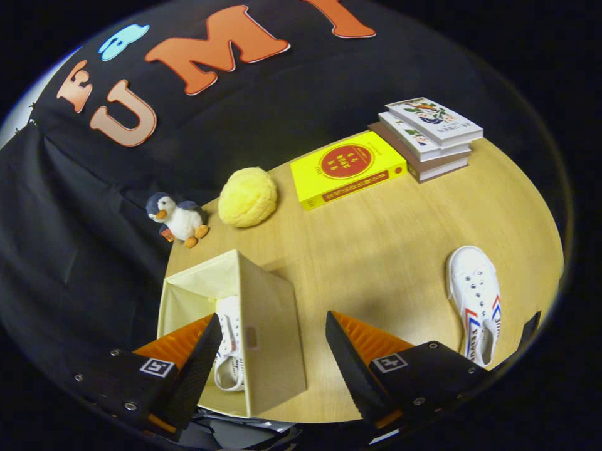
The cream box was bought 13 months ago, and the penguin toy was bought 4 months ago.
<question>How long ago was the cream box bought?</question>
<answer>The cream box was bought 13 months ago.</answer>
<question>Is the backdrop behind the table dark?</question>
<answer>Yes, it is dark.</answer>
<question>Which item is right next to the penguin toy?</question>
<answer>The round yellow plush.</answer>
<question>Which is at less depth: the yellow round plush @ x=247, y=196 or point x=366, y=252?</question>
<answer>point x=366, y=252</answer>
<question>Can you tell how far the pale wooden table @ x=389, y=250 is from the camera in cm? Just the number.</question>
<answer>34.4</answer>
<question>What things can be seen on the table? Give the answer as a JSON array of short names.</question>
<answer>["plush penguin", "round yellow plush", "yellow book or box", "stack of books", "cream box", "white shoe inside the box", "white shoe on the table"]</answer>
